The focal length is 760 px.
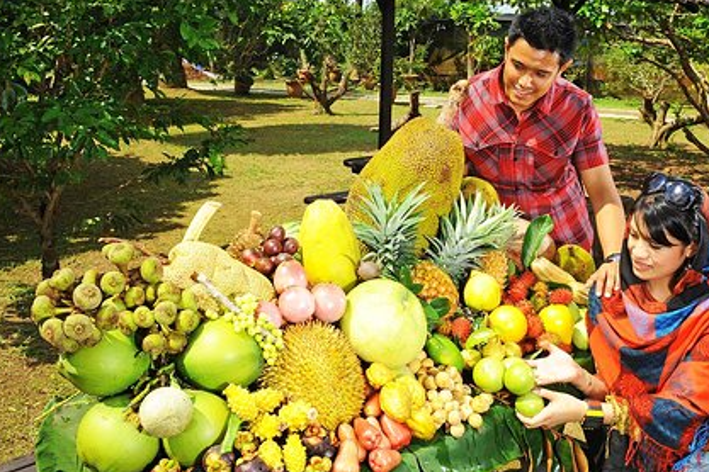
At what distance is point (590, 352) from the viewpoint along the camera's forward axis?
2.74 m

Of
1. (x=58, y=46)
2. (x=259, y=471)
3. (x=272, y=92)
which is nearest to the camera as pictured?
(x=259, y=471)

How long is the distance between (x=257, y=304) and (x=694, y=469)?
152 centimetres

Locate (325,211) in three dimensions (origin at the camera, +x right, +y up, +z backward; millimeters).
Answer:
(-88, 77, -2371)

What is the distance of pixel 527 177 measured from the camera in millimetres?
3376

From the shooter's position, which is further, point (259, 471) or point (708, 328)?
point (708, 328)

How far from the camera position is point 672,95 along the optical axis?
1015 inches

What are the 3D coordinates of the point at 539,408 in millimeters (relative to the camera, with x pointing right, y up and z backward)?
(564, -525, -2259)

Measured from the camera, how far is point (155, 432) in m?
1.81

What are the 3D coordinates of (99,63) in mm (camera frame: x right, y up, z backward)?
(-1635, 1113, -5015)

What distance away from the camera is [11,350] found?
542 cm

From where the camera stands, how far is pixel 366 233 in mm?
2532

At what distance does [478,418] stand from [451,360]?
0.71ft

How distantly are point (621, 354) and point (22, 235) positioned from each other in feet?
24.2

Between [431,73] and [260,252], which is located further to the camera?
[431,73]

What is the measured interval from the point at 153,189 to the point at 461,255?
900 cm

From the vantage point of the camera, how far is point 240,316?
2.02m

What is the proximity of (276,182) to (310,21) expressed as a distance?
1454 cm

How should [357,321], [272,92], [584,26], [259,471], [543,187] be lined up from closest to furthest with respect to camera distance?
[259,471] → [357,321] → [543,187] → [584,26] → [272,92]

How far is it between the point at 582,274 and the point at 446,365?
41.4 inches

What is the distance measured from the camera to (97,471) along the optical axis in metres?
1.96

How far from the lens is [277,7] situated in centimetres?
567
